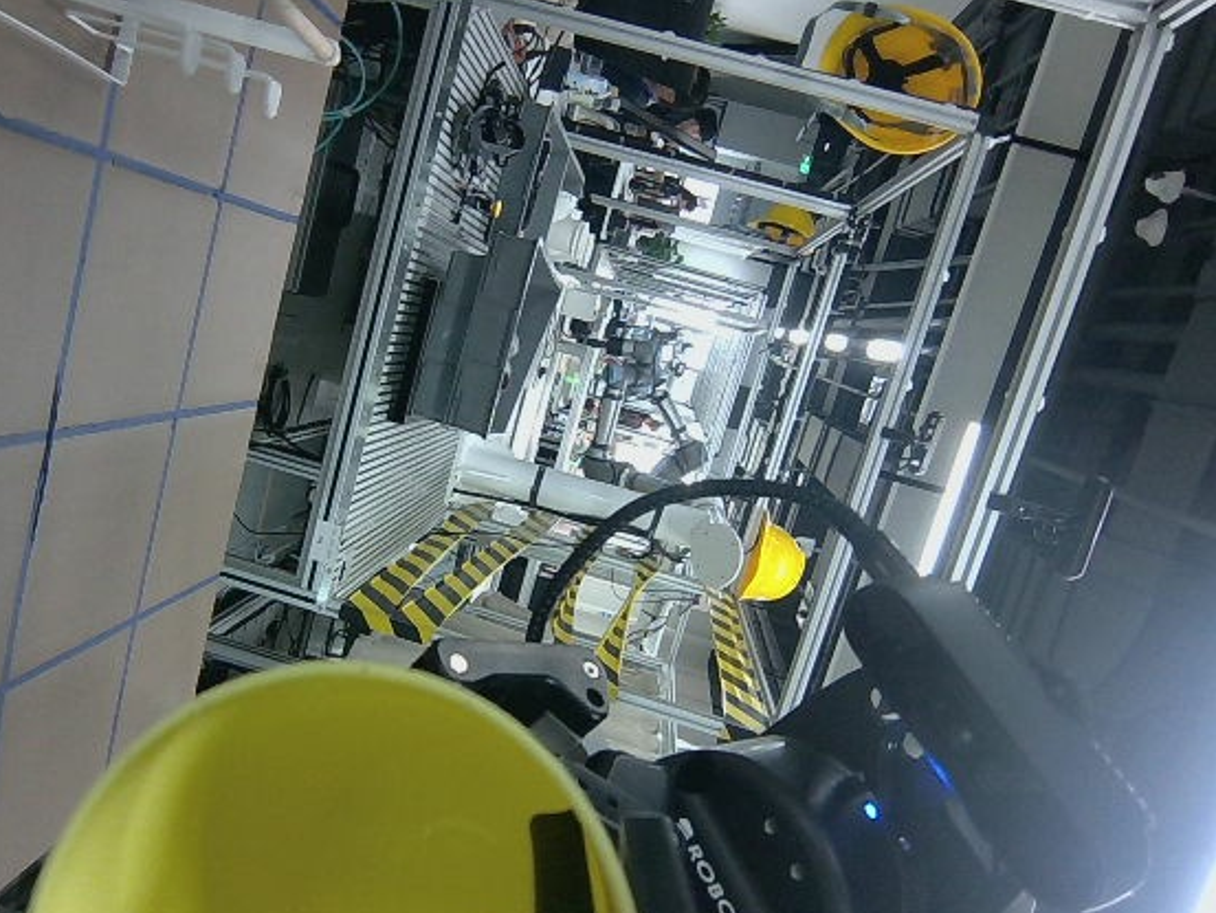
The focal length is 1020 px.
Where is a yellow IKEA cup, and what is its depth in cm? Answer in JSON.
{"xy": [322, 819], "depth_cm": 18.8}
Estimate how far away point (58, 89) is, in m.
0.750
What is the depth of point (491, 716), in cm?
17.2
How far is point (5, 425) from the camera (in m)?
0.811
